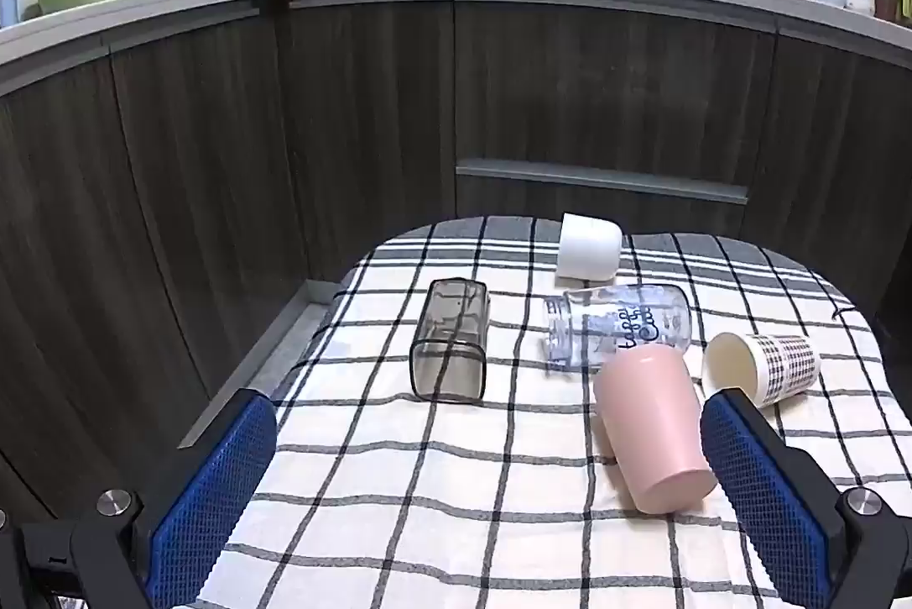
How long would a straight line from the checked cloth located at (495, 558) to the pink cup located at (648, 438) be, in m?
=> Just about 0.124 m.
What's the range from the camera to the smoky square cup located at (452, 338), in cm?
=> Approximately 38.3 cm.
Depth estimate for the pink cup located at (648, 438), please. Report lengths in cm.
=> 30.6 cm from the camera.
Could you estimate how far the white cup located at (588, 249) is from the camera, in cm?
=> Its depth is about 52.7 cm.
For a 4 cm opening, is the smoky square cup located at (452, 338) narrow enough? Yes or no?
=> no
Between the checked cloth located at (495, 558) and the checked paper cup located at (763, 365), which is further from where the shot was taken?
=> It would be the checked paper cup.
